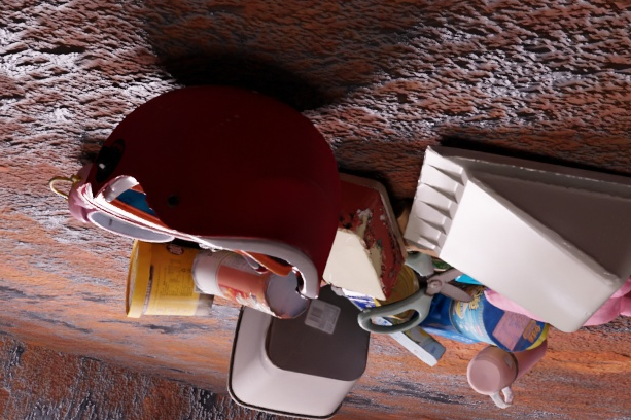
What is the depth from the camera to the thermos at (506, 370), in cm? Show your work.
Edges: (544, 341), (499, 407)
Physical size across the line of sight ≈ 11.7 cm
Apparent size = √((544 − 499)² + (407 − 341)²) = 80 px
Focal length ≈ 940 px
Depth = focal length × physical size ÷ apparent size = 940 × 11.7 ÷ 80 = 137.5 cm
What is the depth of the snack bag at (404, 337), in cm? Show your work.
Edges: (333, 287), (436, 363)
Physical size across the line of sight ≈ 18.2 cm
Apparent size = √((436 − 333)² + (363 − 287)²) = 128 px
Depth = focal length × physical size ÷ apparent size = 940 × 18.2 ÷ 128 = 133.7 cm
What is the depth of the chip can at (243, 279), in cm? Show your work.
Edges: (192, 264), (308, 302)
Physical size across the line of sight ≈ 16.0 cm
Apparent size = √((308 − 192)² + (302 − 264)²) = 122 px
Depth = focal length × physical size ÷ apparent size = 940 × 16.0 ÷ 122 = 123.3 cm
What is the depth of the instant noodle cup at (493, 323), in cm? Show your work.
Edges: (453, 300), (535, 347)
Physical size across the line of sight ≈ 12.5 cm
Apparent size = √((535 − 453)² + (347 − 300)²) = 95 px
Depth = focal length × physical size ÷ apparent size = 940 × 12.5 ÷ 95 = 123.7 cm
